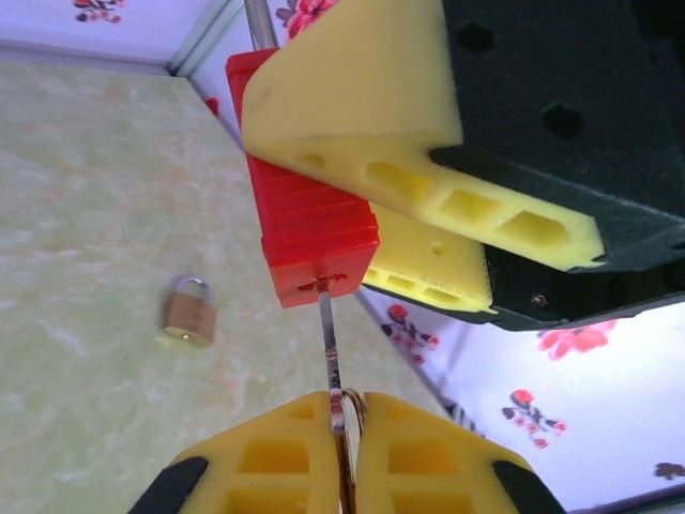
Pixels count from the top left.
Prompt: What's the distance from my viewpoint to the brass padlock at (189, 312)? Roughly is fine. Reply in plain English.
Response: 40 cm, roughly.

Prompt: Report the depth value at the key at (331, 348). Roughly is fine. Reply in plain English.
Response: It's about 8 cm away.

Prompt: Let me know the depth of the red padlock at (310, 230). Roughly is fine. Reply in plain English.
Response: It's about 7 cm away.

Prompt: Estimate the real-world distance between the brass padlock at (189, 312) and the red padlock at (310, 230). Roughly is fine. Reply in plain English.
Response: I get 36 cm.

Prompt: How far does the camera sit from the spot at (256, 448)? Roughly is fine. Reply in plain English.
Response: It's 7 cm away.

